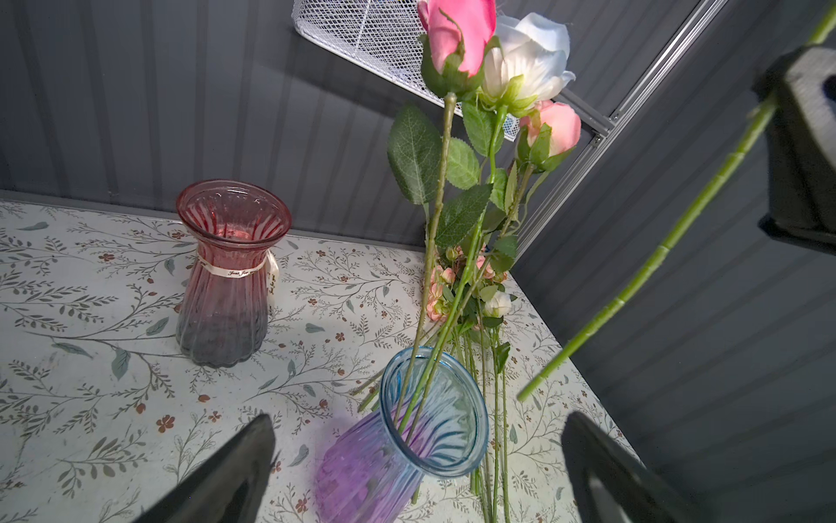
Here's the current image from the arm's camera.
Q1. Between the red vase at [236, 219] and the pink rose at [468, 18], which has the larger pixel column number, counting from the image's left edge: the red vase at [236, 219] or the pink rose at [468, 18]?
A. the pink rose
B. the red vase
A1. A. the pink rose

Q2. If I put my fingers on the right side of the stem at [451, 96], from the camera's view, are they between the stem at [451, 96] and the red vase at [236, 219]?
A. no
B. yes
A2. A. no

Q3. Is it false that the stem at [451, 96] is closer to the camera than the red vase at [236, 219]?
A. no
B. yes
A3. A. no

